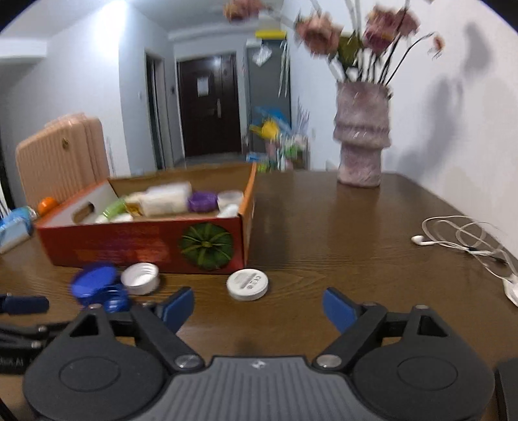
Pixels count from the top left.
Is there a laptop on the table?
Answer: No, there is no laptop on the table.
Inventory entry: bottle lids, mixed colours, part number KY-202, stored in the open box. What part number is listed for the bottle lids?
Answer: KY-202
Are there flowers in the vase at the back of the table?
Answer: Yes, the vase at the back holds flowers.
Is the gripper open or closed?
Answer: It is open.
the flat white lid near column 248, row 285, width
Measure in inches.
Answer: 1.7 inches
